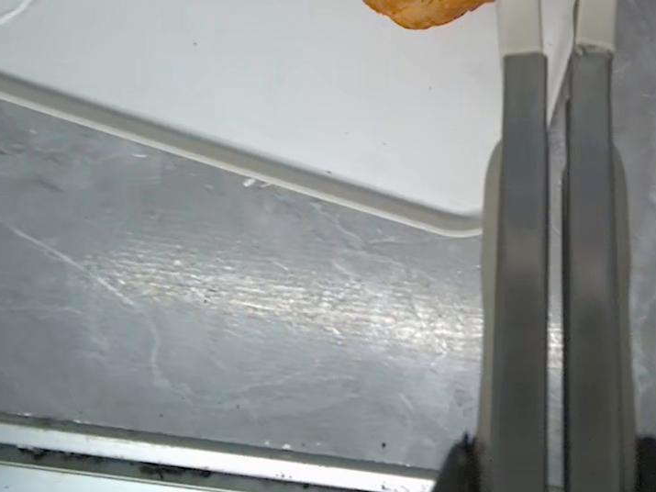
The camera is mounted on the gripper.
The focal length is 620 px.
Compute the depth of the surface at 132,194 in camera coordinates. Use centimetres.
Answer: 34.9 cm or so.
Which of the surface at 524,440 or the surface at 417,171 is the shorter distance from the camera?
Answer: I'd say the surface at 524,440.
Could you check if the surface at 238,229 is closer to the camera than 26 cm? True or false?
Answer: false
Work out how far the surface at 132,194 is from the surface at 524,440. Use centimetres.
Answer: The distance is about 30.1 cm.
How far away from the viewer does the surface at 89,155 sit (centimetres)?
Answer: The surface at 89,155 sits about 35.0 cm away.
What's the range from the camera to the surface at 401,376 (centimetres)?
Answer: That's 33.7 cm.
